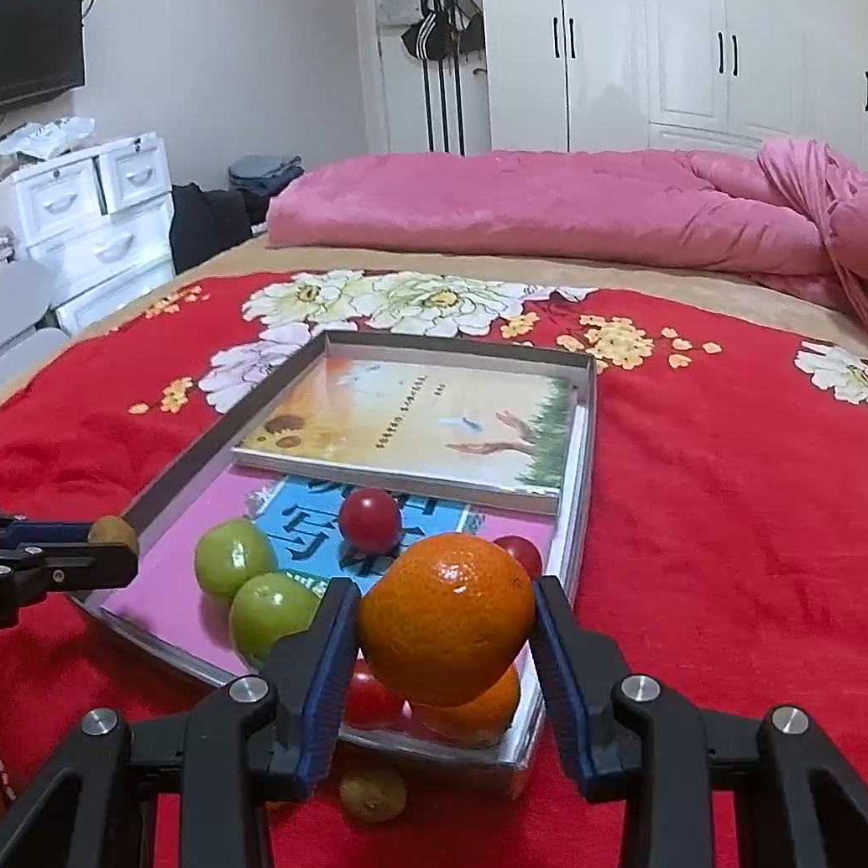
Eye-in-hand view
**How much is the width of the orange seen at (x=450, y=614)? A rough figure will do.**
0.03 m

**For this image, determine the depth of the orange seen at (x=450, y=614). A rough figure will do.**
0.10 m

